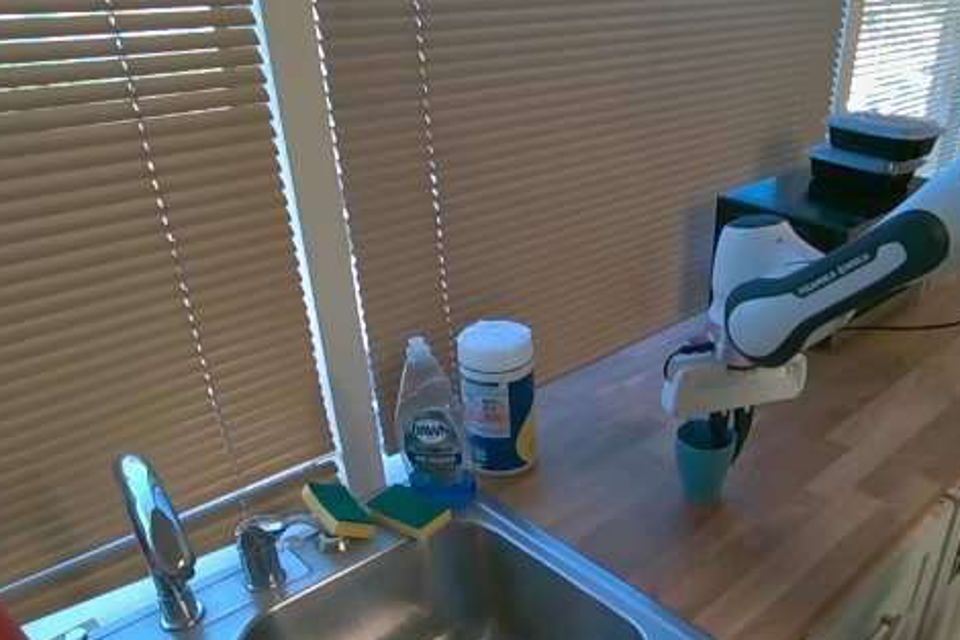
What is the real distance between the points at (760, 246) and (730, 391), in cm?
20.5
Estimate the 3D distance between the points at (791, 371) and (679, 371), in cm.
16.4
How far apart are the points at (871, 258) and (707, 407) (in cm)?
34.0
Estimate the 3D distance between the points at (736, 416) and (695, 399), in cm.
8.7
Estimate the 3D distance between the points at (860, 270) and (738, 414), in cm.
34.8
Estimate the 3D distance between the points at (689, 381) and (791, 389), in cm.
15.7
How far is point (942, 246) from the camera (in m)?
0.754
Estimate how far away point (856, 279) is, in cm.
80.1
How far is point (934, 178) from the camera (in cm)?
77.2
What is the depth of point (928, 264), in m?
0.763
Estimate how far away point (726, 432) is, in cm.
111.8
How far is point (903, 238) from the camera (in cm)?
76.3
